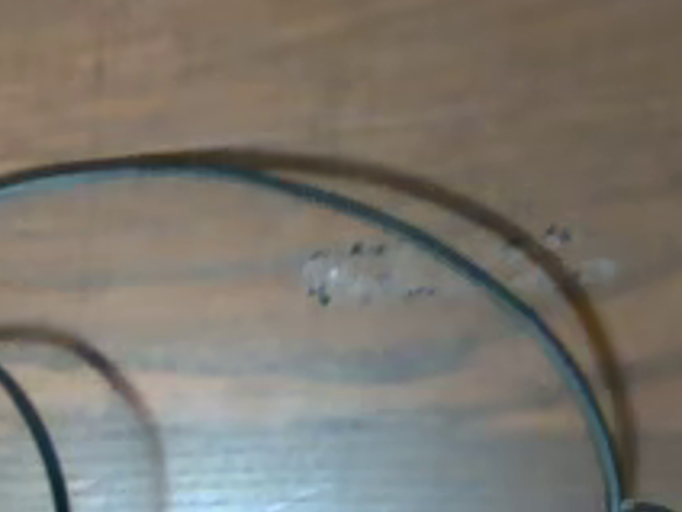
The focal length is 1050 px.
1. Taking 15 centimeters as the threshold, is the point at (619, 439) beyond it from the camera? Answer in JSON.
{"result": true}
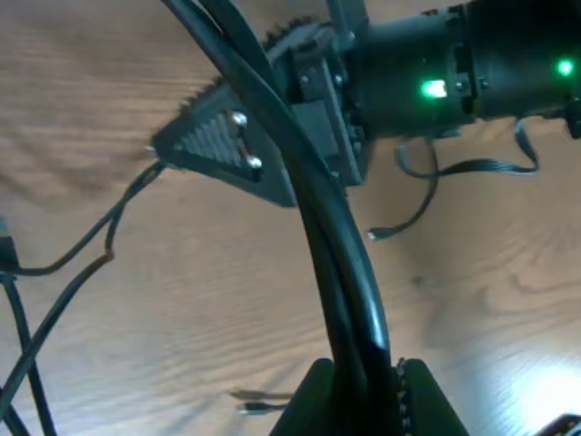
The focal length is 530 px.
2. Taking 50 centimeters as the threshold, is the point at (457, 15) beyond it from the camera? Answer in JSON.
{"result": false}
